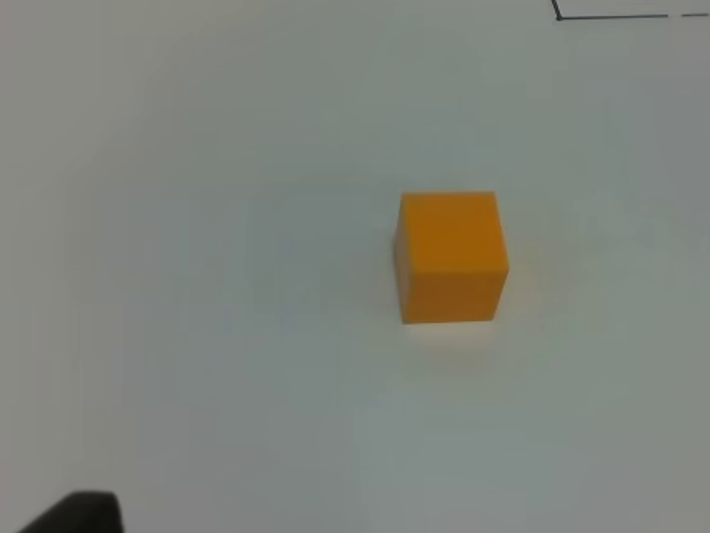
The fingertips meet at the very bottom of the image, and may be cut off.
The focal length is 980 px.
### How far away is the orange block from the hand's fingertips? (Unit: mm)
252

